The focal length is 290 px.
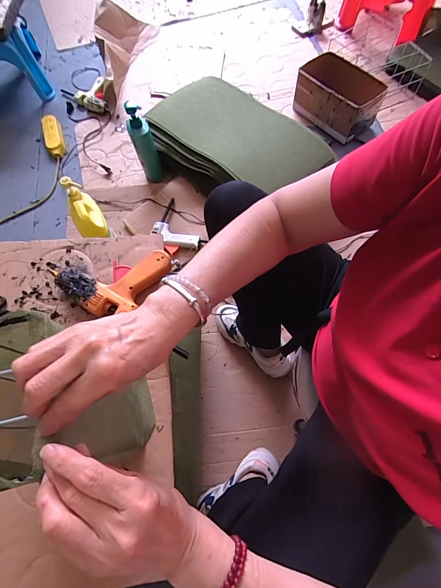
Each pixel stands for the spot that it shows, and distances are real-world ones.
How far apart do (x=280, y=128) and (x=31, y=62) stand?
3.175ft

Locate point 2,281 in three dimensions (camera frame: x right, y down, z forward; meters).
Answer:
(-0.403, -0.019, 0.570)

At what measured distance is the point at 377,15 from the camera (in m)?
1.33

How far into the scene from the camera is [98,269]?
0.58 metres

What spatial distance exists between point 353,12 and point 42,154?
1.48m

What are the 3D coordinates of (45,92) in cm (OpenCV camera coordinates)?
(-69.8, -80.2, 127.0)

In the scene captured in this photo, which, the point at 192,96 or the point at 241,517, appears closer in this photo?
the point at 241,517

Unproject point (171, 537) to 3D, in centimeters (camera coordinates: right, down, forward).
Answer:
(-3.8, 19.3, 22.3)

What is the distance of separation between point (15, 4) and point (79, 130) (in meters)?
0.39

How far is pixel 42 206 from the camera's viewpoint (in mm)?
1052

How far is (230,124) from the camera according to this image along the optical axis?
0.96m

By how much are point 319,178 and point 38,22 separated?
5.892 ft

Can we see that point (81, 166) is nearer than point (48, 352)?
No

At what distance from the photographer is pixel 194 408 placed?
77.3cm

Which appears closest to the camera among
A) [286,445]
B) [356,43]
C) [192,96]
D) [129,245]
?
[129,245]

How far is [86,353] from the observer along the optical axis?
0.22 m

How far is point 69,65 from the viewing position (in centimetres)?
135.0

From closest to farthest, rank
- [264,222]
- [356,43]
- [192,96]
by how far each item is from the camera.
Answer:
1. [264,222]
2. [192,96]
3. [356,43]

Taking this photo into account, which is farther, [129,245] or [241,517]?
[129,245]

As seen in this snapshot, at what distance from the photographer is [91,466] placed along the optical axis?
0.658ft

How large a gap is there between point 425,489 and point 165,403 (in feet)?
1.19

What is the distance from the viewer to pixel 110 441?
42.3 cm

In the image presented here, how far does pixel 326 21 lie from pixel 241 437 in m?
1.85
